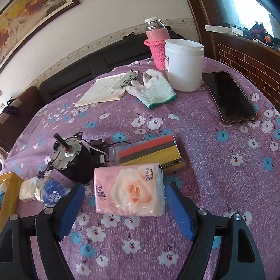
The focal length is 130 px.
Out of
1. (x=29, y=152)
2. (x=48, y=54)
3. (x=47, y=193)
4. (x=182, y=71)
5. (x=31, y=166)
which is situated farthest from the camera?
(x=48, y=54)

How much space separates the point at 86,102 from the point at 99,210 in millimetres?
344

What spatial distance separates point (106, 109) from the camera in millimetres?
316

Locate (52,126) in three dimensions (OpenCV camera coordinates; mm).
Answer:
(-292, -51, 374)

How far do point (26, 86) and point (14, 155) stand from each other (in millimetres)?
1843

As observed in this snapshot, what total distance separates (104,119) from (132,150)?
0.462ft

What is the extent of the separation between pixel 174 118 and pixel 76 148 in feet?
0.53

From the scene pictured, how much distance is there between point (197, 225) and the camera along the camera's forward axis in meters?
0.06

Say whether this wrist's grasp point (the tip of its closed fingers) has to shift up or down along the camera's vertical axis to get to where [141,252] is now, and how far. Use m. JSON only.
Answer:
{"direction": "down", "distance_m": 0.074}

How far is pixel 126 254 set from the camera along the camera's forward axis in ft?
0.34

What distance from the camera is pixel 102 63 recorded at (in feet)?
3.92

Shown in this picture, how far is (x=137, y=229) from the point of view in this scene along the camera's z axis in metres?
0.12

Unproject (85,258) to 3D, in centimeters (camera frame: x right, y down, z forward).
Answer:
(-6.3, 14.7, 10.4)

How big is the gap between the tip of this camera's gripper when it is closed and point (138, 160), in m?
0.05

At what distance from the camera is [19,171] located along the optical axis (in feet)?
0.87

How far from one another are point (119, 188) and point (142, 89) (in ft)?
0.75

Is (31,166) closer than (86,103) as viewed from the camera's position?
Yes

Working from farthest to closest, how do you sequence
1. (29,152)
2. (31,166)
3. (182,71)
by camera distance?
(29,152)
(31,166)
(182,71)

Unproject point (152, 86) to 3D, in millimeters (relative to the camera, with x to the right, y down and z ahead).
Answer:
(28, -113, 262)

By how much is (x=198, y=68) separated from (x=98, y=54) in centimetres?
133.4

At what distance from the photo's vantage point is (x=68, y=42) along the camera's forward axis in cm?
111.4

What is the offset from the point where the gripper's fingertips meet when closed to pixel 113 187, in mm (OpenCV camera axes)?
(-15, 6, 6)

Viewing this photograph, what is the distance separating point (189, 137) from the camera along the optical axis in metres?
0.19

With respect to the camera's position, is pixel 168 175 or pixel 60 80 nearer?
pixel 168 175

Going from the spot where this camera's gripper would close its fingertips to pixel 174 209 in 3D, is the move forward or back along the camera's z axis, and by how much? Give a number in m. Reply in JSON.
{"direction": "back", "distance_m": 0.034}

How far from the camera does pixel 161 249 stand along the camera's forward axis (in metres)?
0.10

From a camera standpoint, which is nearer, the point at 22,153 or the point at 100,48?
the point at 22,153
